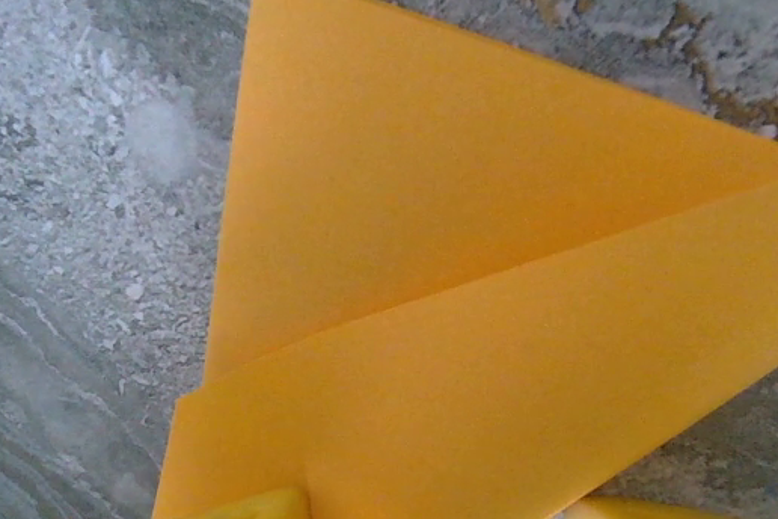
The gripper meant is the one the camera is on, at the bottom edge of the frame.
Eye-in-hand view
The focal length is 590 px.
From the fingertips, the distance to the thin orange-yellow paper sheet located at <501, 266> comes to 4.3cm.
